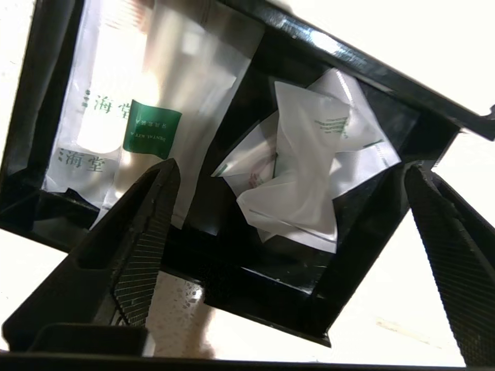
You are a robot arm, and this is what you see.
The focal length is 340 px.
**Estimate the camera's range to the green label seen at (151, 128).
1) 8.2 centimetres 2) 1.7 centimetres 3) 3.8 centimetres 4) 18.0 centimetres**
4) 18.0 centimetres

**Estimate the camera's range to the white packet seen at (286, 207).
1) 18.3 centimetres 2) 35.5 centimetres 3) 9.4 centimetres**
1) 18.3 centimetres

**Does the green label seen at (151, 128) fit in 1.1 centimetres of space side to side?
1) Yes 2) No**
2) No

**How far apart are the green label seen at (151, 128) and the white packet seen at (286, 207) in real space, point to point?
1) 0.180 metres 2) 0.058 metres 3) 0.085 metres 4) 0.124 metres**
3) 0.085 metres

